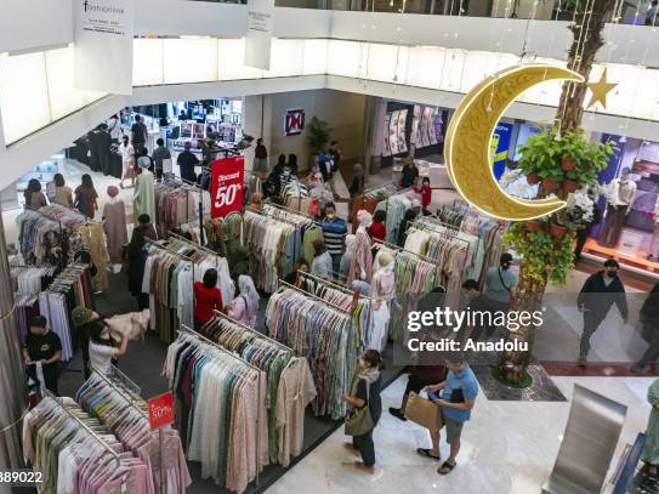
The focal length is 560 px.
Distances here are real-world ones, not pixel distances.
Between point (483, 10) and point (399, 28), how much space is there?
2.01 m

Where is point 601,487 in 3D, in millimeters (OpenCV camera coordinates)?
(2694, 2382, 5601)

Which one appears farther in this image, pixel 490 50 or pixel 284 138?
pixel 284 138

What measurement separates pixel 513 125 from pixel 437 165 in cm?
538

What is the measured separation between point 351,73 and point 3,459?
11400 mm

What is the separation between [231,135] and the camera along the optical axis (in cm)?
1848

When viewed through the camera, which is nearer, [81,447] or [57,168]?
[81,447]

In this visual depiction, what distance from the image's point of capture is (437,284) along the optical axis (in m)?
8.42

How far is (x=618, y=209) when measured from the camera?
12.7 m

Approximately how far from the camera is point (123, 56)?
5.06 m

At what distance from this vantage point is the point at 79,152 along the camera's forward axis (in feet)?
55.9

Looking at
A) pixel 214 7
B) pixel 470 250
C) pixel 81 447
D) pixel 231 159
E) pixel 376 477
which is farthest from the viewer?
pixel 214 7

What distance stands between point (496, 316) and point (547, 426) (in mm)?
1679

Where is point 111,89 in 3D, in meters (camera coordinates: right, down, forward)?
(-1.99, -1.44, 5.12)

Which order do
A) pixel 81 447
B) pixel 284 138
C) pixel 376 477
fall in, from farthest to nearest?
pixel 284 138 > pixel 376 477 > pixel 81 447

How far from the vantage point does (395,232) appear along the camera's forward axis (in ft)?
34.8

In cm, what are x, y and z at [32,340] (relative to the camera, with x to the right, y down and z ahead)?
(-315, 99, 596)

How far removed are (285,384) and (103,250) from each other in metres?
4.62

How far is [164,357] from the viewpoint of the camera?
7.77 metres

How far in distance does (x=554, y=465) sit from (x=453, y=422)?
4.13ft

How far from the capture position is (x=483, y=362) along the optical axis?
851 centimetres

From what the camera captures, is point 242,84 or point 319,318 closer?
point 319,318

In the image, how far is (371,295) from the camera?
297 inches
